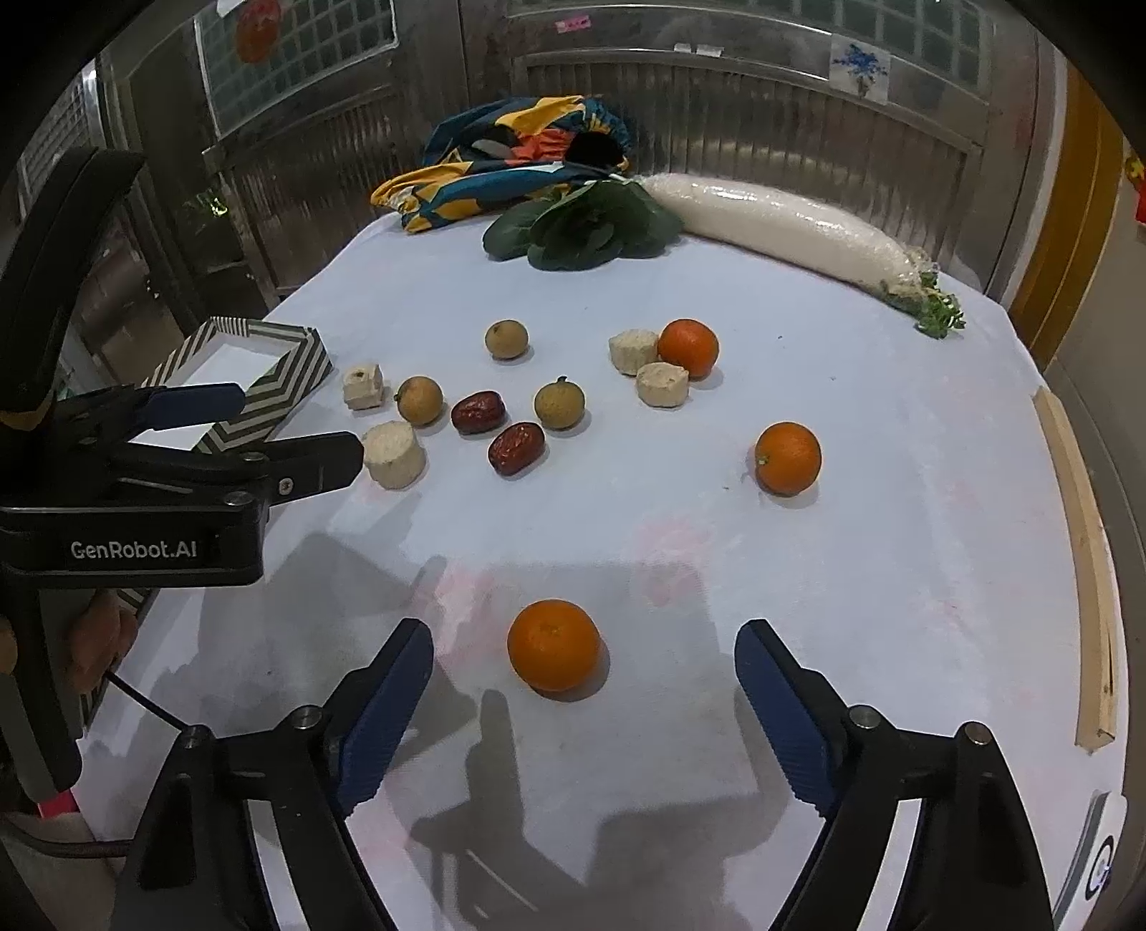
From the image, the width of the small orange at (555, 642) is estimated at 3.1 cm.
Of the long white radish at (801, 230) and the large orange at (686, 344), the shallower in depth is the large orange.
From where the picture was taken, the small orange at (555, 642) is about 13.7 cm away.
